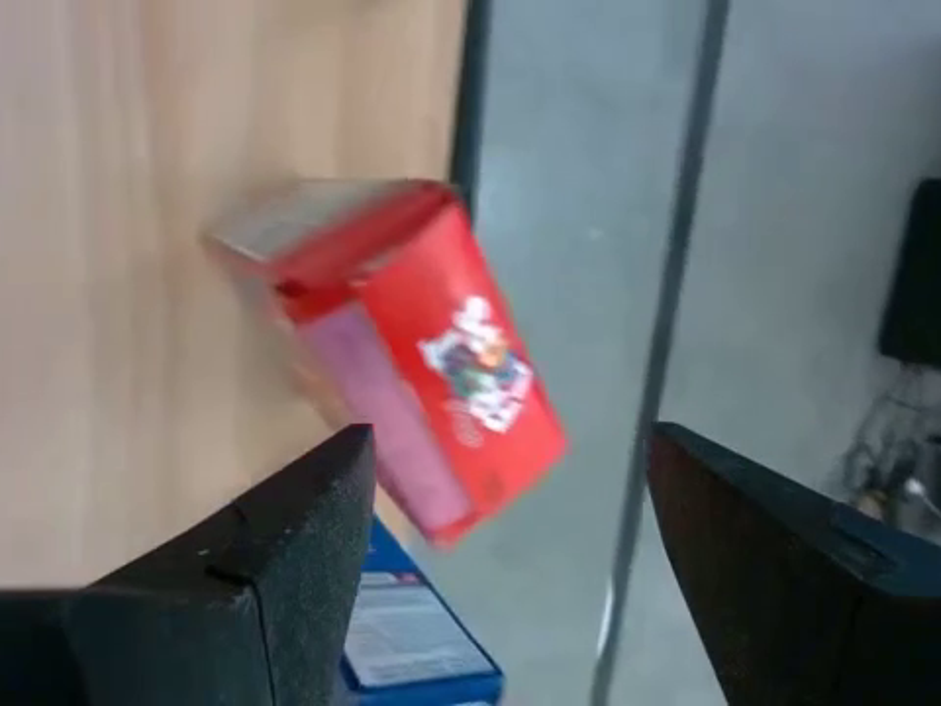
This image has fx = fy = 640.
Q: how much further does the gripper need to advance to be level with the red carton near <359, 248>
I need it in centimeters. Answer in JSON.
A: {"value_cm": 3.6}
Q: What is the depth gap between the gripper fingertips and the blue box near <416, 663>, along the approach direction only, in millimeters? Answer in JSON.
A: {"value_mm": 24}
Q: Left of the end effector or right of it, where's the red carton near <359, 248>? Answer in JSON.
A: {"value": "left"}
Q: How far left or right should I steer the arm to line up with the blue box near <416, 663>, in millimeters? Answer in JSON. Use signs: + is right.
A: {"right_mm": -23}
